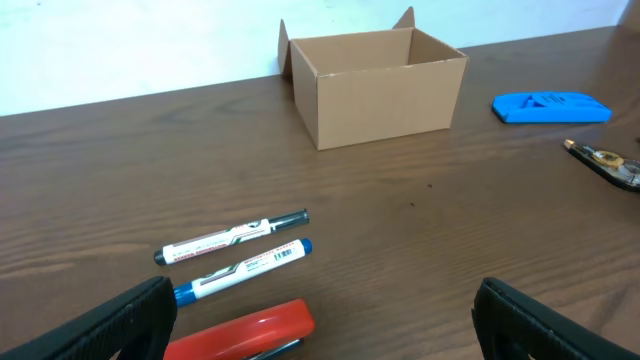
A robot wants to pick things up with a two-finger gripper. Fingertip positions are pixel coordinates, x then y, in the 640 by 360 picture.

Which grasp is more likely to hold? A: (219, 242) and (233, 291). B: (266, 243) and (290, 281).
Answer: B

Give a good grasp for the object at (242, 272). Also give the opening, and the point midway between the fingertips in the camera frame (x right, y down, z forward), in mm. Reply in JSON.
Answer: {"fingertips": [[245, 257], [257, 289]], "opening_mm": 35, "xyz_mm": [-60, 77, 273]}

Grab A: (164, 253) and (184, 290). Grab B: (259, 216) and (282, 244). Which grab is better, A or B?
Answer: B

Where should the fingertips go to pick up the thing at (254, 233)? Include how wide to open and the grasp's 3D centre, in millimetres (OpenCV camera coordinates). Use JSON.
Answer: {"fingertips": [[208, 230], [231, 261]], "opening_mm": 47, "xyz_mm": [-94, 59, 295]}

